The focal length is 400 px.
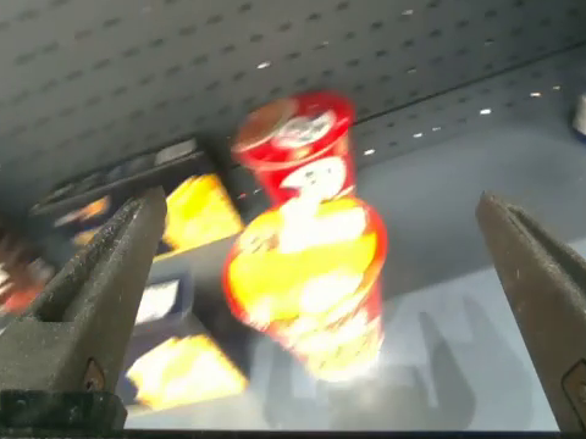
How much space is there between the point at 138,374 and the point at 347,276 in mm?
151

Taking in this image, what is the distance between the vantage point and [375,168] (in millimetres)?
422

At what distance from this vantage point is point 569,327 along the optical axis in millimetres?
77

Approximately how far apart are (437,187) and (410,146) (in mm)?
62

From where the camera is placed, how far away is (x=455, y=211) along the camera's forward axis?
35.4 centimetres

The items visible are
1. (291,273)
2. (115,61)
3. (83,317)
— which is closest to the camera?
(83,317)

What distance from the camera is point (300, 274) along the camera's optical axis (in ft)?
0.710

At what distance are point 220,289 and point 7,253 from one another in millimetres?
205

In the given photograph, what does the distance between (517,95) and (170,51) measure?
0.327 m

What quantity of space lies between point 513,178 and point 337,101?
17.4cm

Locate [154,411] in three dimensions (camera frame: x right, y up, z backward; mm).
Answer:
(-103, -143, -297)

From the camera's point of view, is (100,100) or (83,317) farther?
(100,100)

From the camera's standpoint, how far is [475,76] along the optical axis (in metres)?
0.381

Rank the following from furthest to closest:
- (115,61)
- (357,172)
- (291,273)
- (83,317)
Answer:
(357,172), (115,61), (291,273), (83,317)

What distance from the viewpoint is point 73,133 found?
1.125ft

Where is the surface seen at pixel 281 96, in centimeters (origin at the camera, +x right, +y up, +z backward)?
(-1.1, 10.9, -36.1)

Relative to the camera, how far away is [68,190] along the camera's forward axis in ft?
1.169

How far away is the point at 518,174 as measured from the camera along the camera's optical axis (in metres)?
0.365

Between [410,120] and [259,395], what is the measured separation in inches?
11.29

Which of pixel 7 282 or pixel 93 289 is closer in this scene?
pixel 93 289

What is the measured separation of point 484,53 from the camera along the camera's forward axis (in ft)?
1.203

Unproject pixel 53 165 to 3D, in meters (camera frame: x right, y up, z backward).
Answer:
(-0.215, 0.049, -0.358)

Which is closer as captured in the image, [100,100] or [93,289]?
[93,289]
